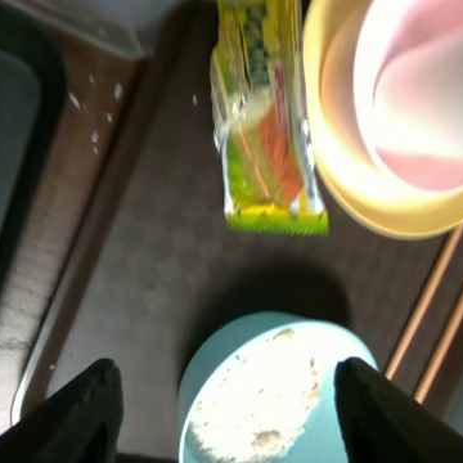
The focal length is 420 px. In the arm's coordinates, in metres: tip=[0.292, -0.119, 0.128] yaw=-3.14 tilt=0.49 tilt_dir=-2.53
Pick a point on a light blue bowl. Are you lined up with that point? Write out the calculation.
Light blue bowl: at (250, 328)
Where the gripper would land: (121, 253)
Gap right in the image ≈ 0.064 m
Gap up in the image ≈ -0.042 m
Image right, in the arm's axes = (cos(yaw), sin(yaw)) = (cos(-3.14), sin(-3.14)) = (-1.000, -0.002)
Image up, in the arm's axes = (-sin(yaw), cos(yaw)) = (0.002, -1.000)
Move = gap right · image right + gap up · image up = 0.064 · (-1.000, -0.002) + (-0.042) · (0.002, -1.000) = (-0.064, 0.042) m
New position = tip + move = (0.292, -0.119) + (-0.064, 0.042) = (0.228, -0.077) m
Length of the move = √((-0.064)² + 0.042²) = 0.077 m
Lined up (within 0.02 m)? 0.077 ≥ 0.02, so no
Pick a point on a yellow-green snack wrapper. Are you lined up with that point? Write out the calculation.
Yellow-green snack wrapper: at (261, 134)
Where the gripper would land: (121, 253)
Gap right in the image ≈ 0.069 m
Gap up in the image ≈ 0.061 m
Image right, in the arm's axes = (cos(yaw), sin(yaw)) = (cos(-3.14), sin(-3.14)) = (-1.000, -0.002)
Image up, in the arm's axes = (-sin(yaw), cos(yaw)) = (0.002, -1.000)
Move = gap right · image right + gap up · image up = 0.069 · (-1.000, -0.002) + 0.061 · (0.002, -1.000) = (-0.069, -0.061) m
New position = tip + move = (0.292, -0.119) + (-0.069, -0.061) = (0.223, -0.180) m
Length of the move = √((-0.069)² + (-0.061)²) = 0.092 m
Lined up (within 0.02 m)? 0.092 ≥ 0.02, so no
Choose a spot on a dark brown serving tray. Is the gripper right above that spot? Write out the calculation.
Dark brown serving tray: at (169, 274)
Where the gripper would land: (121, 253)
Gap right in the image ≈ 0.025 m
Gap up in the image ≈ -0.014 m
Image right, in the arm's axes = (cos(yaw), sin(yaw)) = (cos(-3.14), sin(-3.14)) = (-1.000, -0.002)
Image up, in the arm's axes = (-sin(yaw), cos(yaw)) = (0.002, -1.000)
Move = gap right · image right + gap up · image up = 0.025 · (-1.000, -0.002) + (-0.014) · (0.002, -1.000) = (-0.025, 0.014) m
New position = tip + move = (0.292, -0.119) + (-0.025, 0.014) = (0.267, -0.105) m
Length of the move = √((-0.025)² + 0.014²) = 0.029 m
Lined up (within 0.02 m)? 0.029 ≥ 0.02, so no
